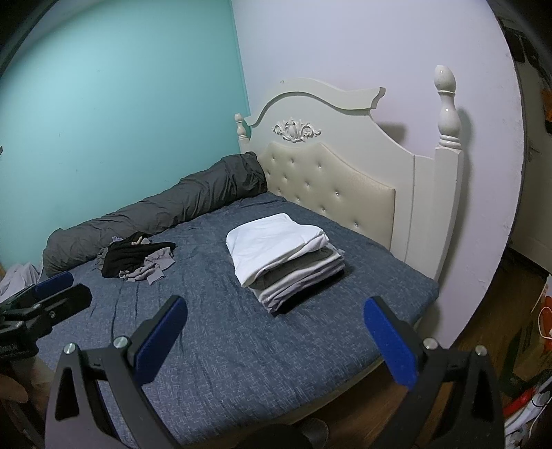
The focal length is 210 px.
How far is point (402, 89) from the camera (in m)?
0.440
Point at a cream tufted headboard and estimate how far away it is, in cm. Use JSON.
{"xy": [319, 145], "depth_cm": 76.8}
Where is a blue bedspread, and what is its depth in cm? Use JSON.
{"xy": [240, 365], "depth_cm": 43.6}
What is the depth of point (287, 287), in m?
0.540
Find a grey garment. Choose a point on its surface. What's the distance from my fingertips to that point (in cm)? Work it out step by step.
Where the fingertips would meet: at (281, 300), depth ≈ 12.9 cm
Grey garment: at (282, 270), depth ≈ 54.0 cm
Forward = object depth − fingertip depth = 54.0 − 12.9 = 41.1 cm
Right of the fingertips ≈ 0.6 cm
Down from the fingertips ≈ 3.8 cm
Distance = √(forward² + right² + down²) = √(41.1² + 0.6² + 3.8²) = 41.3 cm
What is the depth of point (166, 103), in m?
1.066
